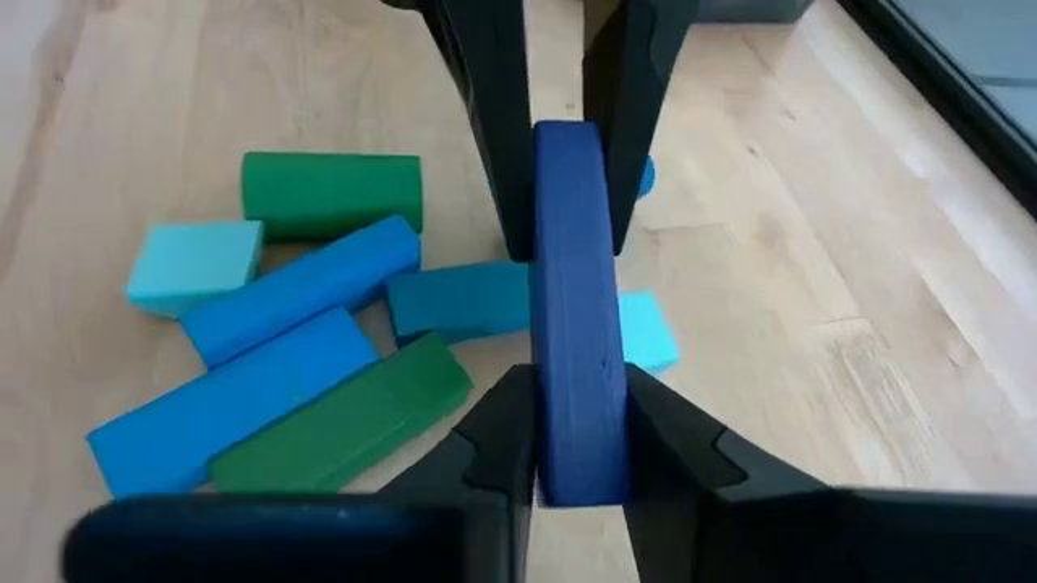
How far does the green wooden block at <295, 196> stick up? approximately 2.7 centimetres
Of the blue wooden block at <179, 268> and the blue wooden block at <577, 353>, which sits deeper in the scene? the blue wooden block at <179, 268>
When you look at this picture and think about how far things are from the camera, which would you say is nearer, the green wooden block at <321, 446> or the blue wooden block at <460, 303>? the green wooden block
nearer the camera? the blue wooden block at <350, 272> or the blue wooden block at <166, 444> the blue wooden block at <166, 444>
